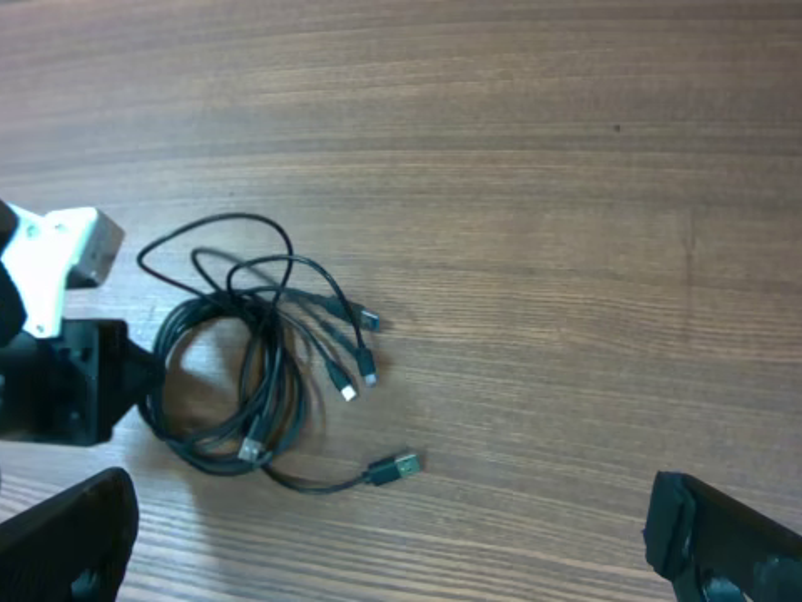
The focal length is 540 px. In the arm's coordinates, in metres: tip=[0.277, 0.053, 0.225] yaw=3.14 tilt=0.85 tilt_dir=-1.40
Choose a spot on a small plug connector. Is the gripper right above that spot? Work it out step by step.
Small plug connector: pixel (396, 467)
Where the gripper would land: (480, 522)
Offset right in the picture ≈ -0.048 m
Offset up in the picture ≈ 0.031 m
Picture right, in the arm's axes = (cos(yaw), sin(yaw)) = (cos(3.14), sin(3.14)) = (-1.000, 0.002)
Picture up, in the arm's axes = (-sin(yaw), cos(yaw)) = (-0.002, -1.000)
Move = offset right × picture right + offset up × picture up = -0.048 × (-1.000, 0.002) + 0.031 × (-0.002, -1.000) = (0.048, -0.031) m
Goal = tip + move = (0.277, 0.053) + (0.048, -0.031) = (0.325, 0.022) m
Distance to move = √(0.048² + (-0.031)²) = 0.057 m
Lined up (within 0.02 m)? 0.057 ≥ 0.02, so no
